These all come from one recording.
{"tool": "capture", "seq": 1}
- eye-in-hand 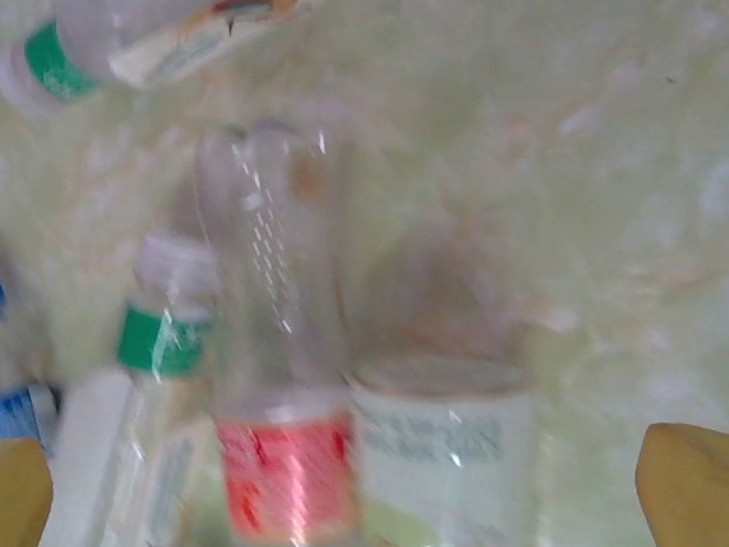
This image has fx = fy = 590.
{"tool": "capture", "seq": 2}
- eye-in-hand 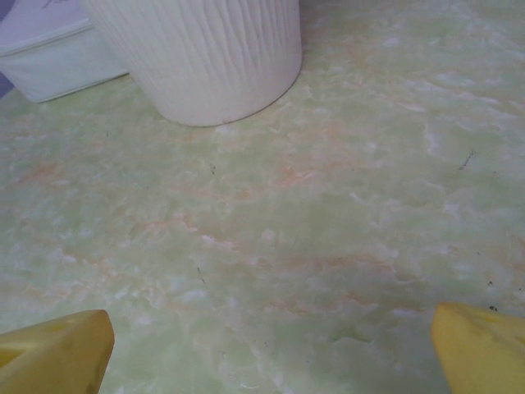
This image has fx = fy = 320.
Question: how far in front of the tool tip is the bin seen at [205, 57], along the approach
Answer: About 26.2 cm, forward only.

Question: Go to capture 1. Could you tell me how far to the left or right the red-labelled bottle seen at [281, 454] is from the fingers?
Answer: Probably 2.0 cm to the left.

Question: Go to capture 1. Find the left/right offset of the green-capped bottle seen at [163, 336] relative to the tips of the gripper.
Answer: Just about 7.6 cm to the left.

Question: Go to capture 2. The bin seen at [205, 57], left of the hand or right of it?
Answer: From what I can see, left.

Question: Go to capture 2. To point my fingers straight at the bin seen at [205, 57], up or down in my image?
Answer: Move up in the image.

